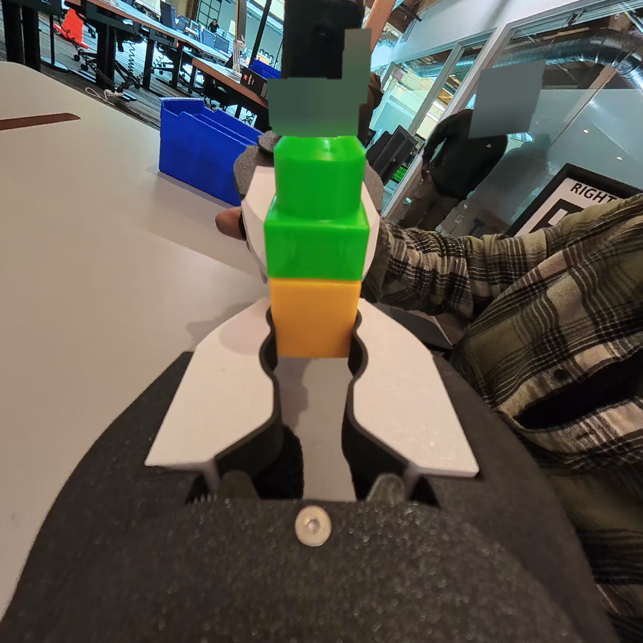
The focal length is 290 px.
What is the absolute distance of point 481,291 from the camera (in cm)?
43.6

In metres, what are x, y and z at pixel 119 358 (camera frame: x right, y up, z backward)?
(-0.148, -0.027, -0.212)

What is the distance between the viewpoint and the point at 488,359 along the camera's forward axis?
0.378 metres

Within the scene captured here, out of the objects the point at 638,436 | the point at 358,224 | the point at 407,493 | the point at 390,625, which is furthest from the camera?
the point at 638,436

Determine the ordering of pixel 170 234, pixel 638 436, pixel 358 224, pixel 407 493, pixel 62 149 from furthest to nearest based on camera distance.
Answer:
pixel 62 149, pixel 170 234, pixel 638 436, pixel 358 224, pixel 407 493

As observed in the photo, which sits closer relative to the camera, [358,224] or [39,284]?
[358,224]

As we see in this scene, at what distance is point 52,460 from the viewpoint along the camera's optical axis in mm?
152

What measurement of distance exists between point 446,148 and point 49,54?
4.102 meters

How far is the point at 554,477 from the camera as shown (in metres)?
0.293

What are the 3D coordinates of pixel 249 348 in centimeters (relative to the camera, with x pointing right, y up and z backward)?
(-2.3, -0.9, -9.4)

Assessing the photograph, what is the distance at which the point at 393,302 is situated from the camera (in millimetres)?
453

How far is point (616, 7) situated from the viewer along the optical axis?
86.75 inches

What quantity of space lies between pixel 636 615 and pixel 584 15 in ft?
13.032

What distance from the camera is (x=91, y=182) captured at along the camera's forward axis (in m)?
0.370

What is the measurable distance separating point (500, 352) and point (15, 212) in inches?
21.13

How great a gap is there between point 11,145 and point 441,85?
536.1 centimetres

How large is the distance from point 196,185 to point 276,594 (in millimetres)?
579

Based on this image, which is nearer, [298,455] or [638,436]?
[298,455]

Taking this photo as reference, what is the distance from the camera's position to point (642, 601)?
0.237 meters

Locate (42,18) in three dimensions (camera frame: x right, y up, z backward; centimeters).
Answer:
(-325.5, 354.2, -340.9)

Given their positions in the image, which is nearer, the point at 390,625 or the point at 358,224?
the point at 390,625

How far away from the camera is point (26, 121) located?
1.341ft

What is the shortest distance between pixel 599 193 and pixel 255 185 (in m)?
0.864
